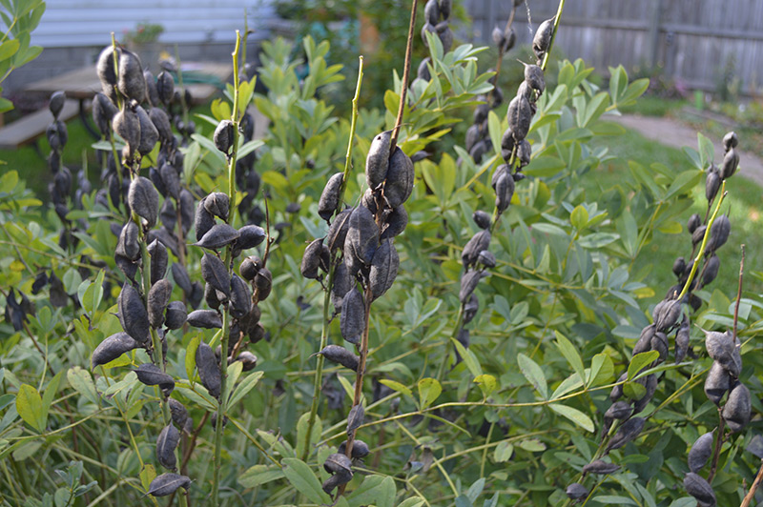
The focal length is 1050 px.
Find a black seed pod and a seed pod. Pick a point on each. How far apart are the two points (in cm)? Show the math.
Black seed pod: pixel (208, 369), depth ≈ 81.9 cm
Seed pod: pixel (134, 314), depth ≈ 79.7 cm
Difference in the image plane ≈ 6.8 cm
Depth difference = 81.9 - 79.7 = 2.2 cm
Total distance = √(difference in the image plane² + depth difference²) = √(6.8² + 2.2²) = 7.1 cm
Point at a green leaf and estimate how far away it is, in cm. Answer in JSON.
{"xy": [569, 354], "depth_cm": 94.6}
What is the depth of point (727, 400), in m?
0.854
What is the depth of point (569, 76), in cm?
122.0
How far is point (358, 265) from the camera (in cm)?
76.8
